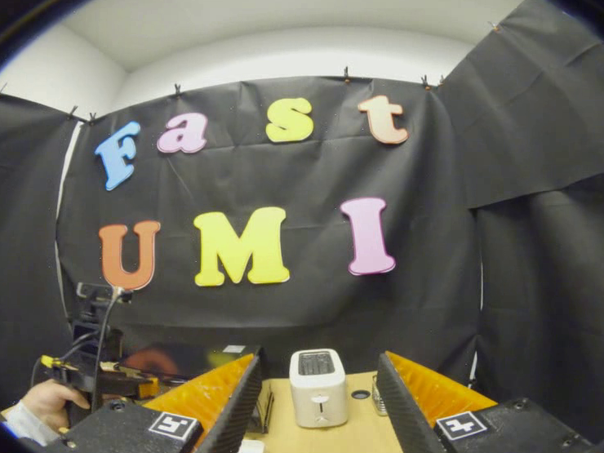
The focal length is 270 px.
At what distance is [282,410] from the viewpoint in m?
0.532

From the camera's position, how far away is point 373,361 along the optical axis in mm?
815

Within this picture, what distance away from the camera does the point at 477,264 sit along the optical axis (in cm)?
84.8

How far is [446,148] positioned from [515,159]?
1.187 feet

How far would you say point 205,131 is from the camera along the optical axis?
101.2 centimetres

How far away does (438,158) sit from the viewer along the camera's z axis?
95.2 centimetres

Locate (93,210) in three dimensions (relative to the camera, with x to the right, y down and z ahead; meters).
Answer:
(-0.939, -0.115, 0.909)

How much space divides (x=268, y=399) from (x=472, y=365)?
2.793 ft

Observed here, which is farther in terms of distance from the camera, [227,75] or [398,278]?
[227,75]

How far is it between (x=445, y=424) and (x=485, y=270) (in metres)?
0.999

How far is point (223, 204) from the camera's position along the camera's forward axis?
95.3 cm

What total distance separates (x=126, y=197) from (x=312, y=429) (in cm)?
114.5

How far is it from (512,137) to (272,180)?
0.889 metres

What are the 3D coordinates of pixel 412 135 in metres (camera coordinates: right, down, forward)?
(0.455, -0.448, 0.977)

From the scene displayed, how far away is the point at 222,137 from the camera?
100.5cm

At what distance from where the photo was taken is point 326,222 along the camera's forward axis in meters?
0.935

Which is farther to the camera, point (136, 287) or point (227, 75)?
point (227, 75)

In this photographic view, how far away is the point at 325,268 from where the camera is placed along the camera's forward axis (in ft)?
2.942

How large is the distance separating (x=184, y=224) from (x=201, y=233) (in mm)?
81

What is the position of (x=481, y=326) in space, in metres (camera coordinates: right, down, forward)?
(0.702, 0.419, 0.780)
